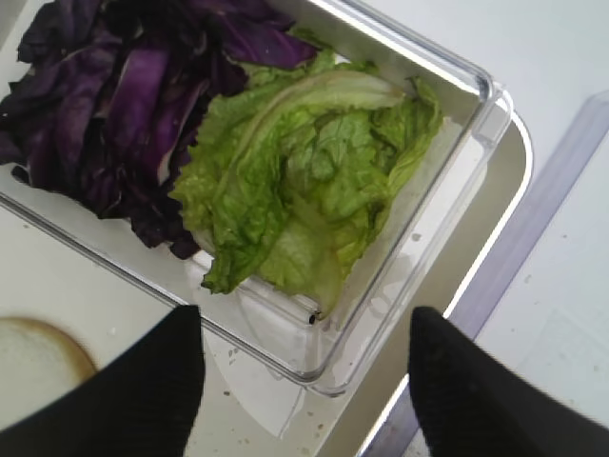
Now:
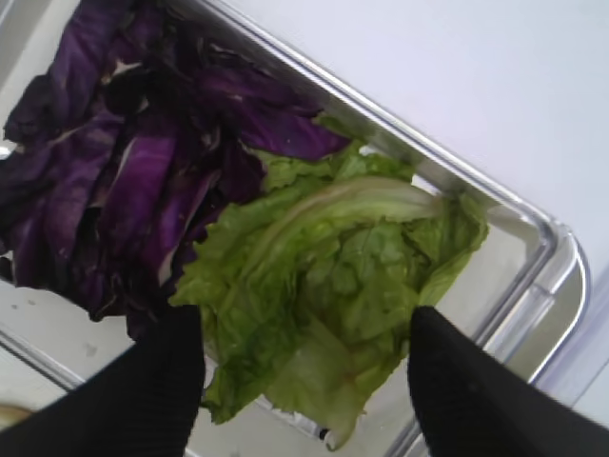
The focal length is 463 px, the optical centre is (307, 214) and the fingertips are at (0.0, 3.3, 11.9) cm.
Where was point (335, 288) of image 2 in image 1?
[314, 174]
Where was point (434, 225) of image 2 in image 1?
[398, 120]
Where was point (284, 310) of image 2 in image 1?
[271, 191]
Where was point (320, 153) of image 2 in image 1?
[295, 61]
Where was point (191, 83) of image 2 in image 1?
[180, 1]
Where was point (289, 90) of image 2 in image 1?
[266, 6]
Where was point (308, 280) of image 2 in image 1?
[290, 166]
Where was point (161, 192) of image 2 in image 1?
[157, 101]
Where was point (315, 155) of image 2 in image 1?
[291, 63]
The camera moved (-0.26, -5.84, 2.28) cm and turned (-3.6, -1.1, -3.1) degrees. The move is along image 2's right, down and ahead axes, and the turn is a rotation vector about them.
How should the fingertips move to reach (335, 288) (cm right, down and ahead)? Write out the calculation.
Match in image 1: (314, 174)
Lens distortion: small
With the camera's turn undone = (314, 174) rotated by (3.6, 1.1, 3.1) degrees = (326, 145)
Shift in y = 145 - 288 = -143 px
Pixels from centre = 145 - 214 = -69 px
Depth = (focal length * move down - pixels from centre * move ahead) / shift = (463 * (-5.84) - (-69) * 2.28) / (-143) = (-2703.92 - (-157.32)) / (-143) = -2546.6 / (-143) = 17.8 cm
Right of the camera = (x - centre x) * depth / focal length = (335 - 307) * 17.8 / 463 = 1.1 cm
Down from the camera = (y - centre y) * depth / focal length = (288 - 214) * 17.8 / 463 = 2.8 cm
From the fingertips = (right, down, depth) - fingertips = (1.1, 2.8, 17.8) - (0.0, 3.3, 11.9) = (1.1, -0.5, 5.9) cm
If I closed now, would that point be between the fingertips? no
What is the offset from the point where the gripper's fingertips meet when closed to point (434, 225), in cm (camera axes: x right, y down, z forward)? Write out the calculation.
Match in image 1: (398, 120)
Lens distortion: small
With the camera's turn undone = (398, 120) rotated by (3.6, 1.1, 3.1) degrees = (415, 94)
Shift in y = 94 - 225 = -131 px
Pixels from centre = 94 - 214 = -120 px
Depth = (focal length * move down - pixels from centre * move ahead) / shift = (463 * (-5.84) - (-120) * 2.28) / (-131) = (-2703.92 - (-273.6)) / (-131) = -2430.32 / (-131) = 18.6 cm
Right of the camera = (x - centre x) * depth / focal length = (434 - 307) * 18.6 / 463 = 5.1 cm
Down from the camera = (y - centre y) * depth / focal length = (225 - 214) * 18.6 / 463 = 0.4 cm
From the fingertips = (right, down, depth) - fingertips = (5.1, 0.4, 18.6) - (0.0, 3.3, 11.9) = (5.1, -2.9, 6.7) cm
If I closed now, would that point be between the fingertips? no
